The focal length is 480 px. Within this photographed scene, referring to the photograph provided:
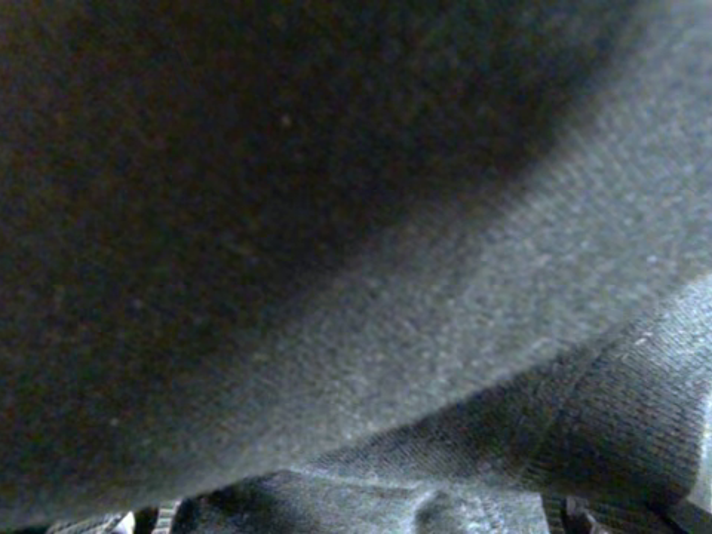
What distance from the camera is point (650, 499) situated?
0.062 meters

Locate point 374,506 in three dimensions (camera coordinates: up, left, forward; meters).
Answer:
(-0.059, -0.005, 0.119)

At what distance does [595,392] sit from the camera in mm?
82

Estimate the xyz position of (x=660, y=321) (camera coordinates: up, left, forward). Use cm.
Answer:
(-1.0, -5.4, 8.3)

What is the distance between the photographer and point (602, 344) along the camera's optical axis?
0.270 feet

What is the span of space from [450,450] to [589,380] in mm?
30

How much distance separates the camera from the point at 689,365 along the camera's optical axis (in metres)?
0.081

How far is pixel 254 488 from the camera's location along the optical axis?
0.109 meters

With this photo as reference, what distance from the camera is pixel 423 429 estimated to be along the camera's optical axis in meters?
0.095

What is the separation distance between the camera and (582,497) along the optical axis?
78 mm

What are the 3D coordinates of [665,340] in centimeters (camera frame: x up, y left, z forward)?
(-1.3, -5.4, 8.2)

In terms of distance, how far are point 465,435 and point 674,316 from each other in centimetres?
4.4

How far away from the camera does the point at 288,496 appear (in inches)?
4.43

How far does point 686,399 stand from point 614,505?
2.4 cm

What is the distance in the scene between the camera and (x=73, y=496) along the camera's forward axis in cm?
6.5
